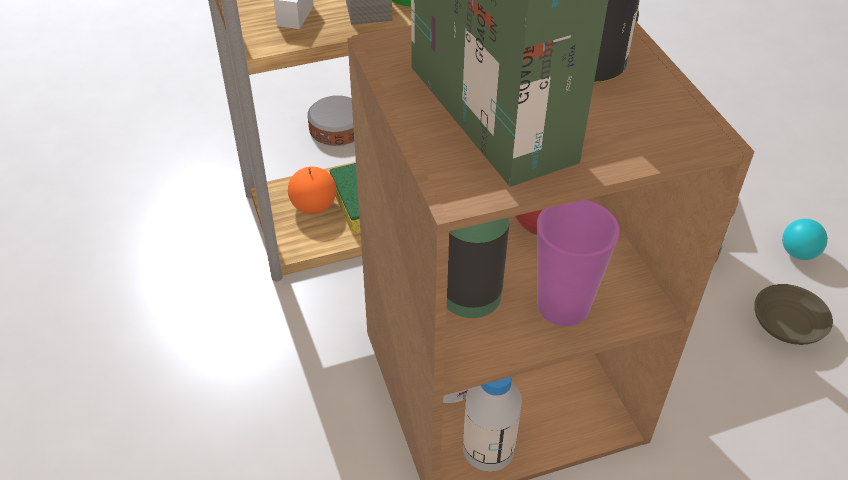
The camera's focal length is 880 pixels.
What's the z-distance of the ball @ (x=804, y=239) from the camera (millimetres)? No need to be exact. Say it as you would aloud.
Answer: One thousand one hundred eight millimetres
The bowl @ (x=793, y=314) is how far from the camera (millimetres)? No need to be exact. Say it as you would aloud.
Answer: One thousand seventy-five millimetres
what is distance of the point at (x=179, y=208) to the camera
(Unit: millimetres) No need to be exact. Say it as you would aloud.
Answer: One thousand two hundred six millimetres
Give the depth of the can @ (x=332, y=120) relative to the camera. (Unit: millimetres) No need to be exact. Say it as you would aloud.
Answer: One thousand two hundred eighty-five millimetres
